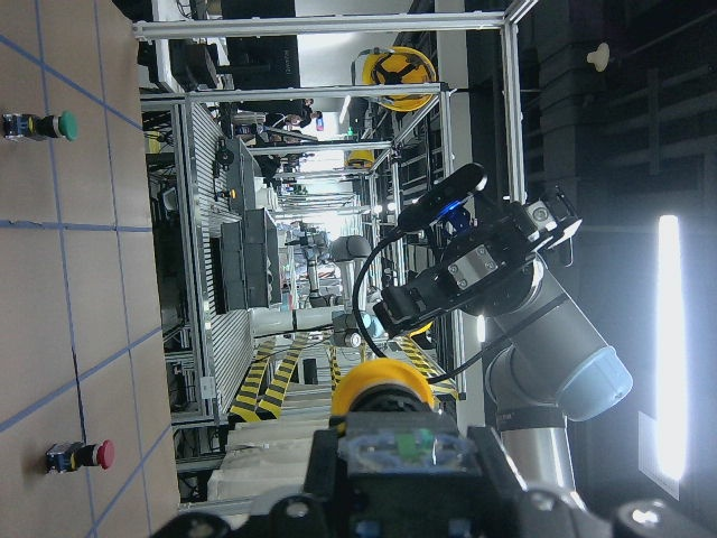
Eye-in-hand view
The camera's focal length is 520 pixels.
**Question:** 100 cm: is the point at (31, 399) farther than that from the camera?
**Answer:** nope

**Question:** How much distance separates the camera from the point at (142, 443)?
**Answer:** ~108.5 cm

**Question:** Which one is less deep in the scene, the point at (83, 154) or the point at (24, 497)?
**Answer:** the point at (24, 497)

